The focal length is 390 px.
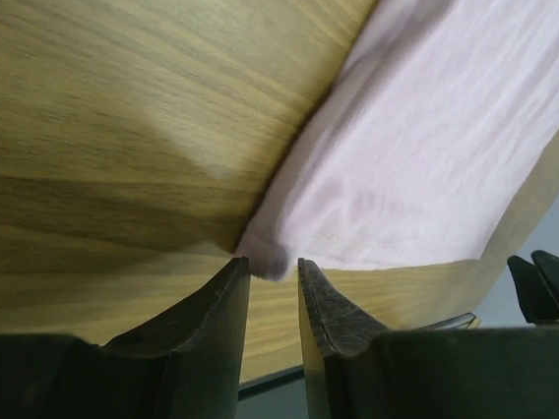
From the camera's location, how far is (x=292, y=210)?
16.1 centimetres

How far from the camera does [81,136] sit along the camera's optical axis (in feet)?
0.340

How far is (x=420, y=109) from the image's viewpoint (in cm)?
20.6

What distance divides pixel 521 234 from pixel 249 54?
0.685 m

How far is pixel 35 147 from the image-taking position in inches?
3.86

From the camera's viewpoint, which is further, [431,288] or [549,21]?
[431,288]

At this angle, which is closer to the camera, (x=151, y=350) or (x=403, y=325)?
(x=151, y=350)

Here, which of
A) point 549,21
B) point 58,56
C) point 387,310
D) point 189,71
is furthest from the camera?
point 387,310

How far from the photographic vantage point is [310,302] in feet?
0.315

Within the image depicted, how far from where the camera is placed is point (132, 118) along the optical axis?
4.35 inches

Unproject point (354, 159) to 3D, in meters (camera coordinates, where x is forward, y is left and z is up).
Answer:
(0.185, -0.036, 0.024)

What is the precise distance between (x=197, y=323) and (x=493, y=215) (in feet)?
1.450

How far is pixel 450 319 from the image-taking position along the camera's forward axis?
0.621 m

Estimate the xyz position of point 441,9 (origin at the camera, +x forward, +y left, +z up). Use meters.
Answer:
(0.172, -0.073, 0.090)

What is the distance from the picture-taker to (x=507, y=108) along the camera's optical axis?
29.1 centimetres

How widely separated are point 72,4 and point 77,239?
64 millimetres

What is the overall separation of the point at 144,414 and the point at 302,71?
123 mm

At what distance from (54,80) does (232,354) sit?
0.084 m

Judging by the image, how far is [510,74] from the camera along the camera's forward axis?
0.259m

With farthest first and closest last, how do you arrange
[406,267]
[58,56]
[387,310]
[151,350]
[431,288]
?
[431,288], [387,310], [406,267], [58,56], [151,350]

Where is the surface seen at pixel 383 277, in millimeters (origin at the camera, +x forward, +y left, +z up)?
(311, -85, -56)

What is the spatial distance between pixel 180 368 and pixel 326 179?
12.5 cm

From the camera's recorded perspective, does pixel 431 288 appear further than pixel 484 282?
No
